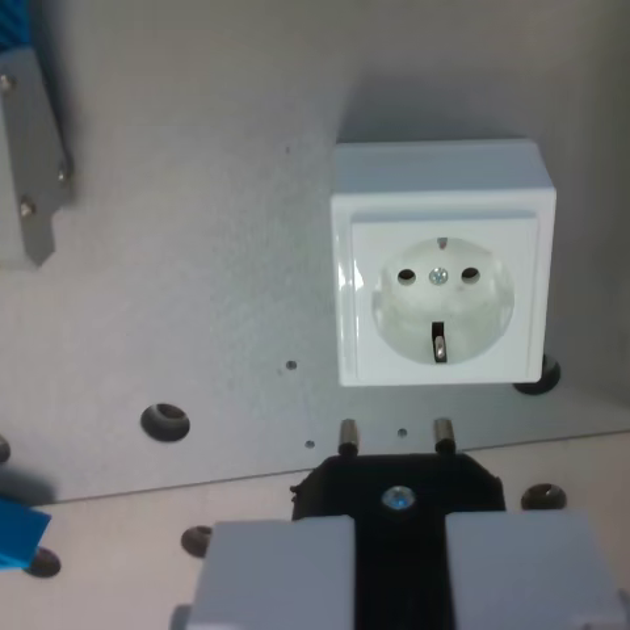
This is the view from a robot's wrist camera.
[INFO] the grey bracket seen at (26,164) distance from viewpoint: 8.8 inches
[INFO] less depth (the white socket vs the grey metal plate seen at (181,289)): the white socket
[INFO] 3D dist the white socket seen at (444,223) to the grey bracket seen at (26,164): 4.7 inches
